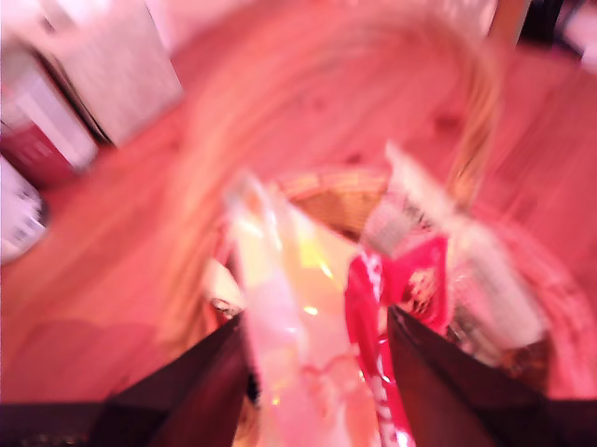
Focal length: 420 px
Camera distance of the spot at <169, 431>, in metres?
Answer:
approximately 0.076 m
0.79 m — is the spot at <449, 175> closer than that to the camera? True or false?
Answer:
true
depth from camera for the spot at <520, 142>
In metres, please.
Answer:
approximately 0.418 m
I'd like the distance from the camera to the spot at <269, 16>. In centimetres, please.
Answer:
approximately 61.9 cm
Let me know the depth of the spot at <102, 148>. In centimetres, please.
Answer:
approximately 50.1 cm
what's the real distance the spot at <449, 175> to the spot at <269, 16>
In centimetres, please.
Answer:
approximately 38.5 cm
